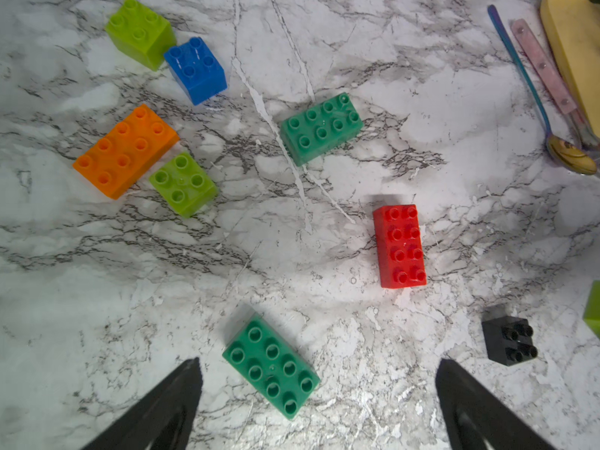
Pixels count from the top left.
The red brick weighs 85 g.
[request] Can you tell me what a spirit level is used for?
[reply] A spirit level is used to check whether a surface is perfectly horizontal or vertical.
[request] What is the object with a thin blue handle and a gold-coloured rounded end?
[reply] A spoon
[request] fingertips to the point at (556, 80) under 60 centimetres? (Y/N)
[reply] Y
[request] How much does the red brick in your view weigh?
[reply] The red brick weighs 85 g.
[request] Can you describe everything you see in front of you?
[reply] Several studded toy bricks in orange, blue, red, black and shades of green are scattered across a white surface with grey marble-like veins. At the upper right are a spoon with a blue handle, a pink-handled utensil and part of a yellow object. Two dark, blurry gripper fingers reach in from the bottom edge.
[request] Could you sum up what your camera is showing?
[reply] Colourful toy bricks lie spread over a marble-patterned surface, with some utensils near the upper right corner.
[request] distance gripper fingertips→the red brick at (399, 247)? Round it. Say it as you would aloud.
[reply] Thirteen centimetres
